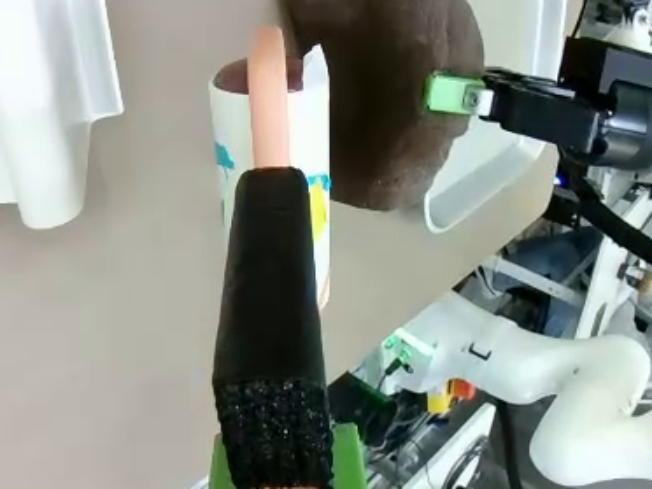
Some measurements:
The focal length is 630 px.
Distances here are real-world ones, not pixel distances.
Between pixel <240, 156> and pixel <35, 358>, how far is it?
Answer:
0.232 m
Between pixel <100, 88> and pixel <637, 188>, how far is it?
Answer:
2.164 m
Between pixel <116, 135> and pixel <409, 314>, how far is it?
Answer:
0.468 m
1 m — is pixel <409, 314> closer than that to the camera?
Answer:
yes
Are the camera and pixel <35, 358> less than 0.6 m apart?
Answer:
yes
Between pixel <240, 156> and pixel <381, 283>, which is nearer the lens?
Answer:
pixel <240, 156>
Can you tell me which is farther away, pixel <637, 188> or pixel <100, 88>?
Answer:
pixel <637, 188>
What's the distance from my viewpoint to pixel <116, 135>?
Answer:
0.351 m
